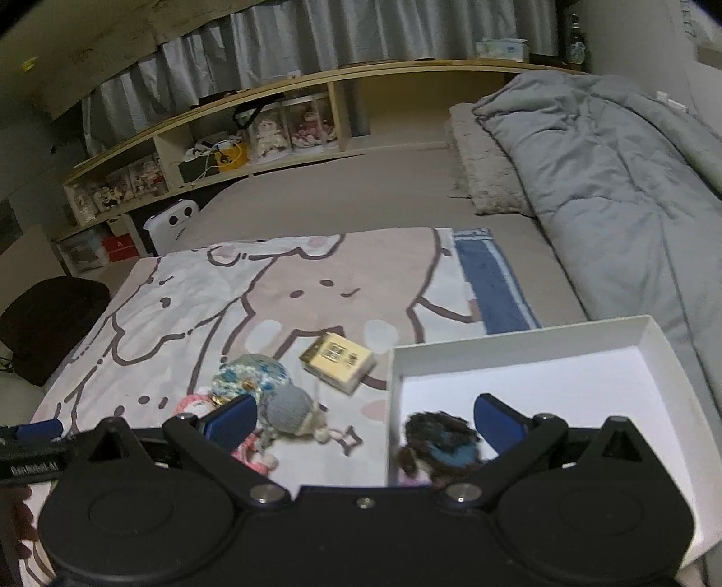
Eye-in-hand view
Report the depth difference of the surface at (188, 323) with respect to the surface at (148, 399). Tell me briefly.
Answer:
About 115 millimetres further away.
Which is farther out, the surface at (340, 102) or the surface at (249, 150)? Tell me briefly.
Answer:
the surface at (249, 150)
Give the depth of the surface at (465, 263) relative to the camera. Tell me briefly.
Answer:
Looks like 508 millimetres.
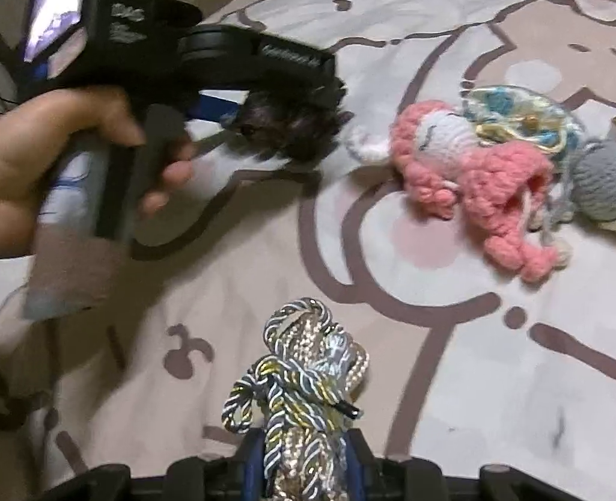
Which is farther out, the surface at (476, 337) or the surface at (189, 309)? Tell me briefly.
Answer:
the surface at (189, 309)
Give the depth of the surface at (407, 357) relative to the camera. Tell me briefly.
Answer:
Looks like 210 millimetres.
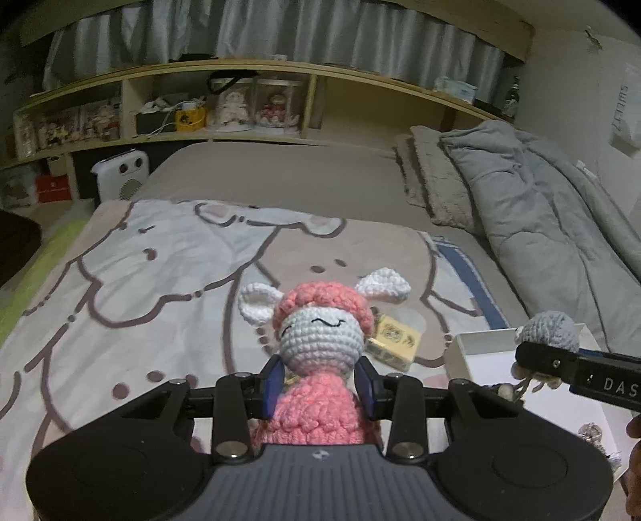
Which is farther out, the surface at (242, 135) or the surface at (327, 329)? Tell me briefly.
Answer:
the surface at (242, 135)
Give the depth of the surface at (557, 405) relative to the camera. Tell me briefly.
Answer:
Looks like 312 millimetres.
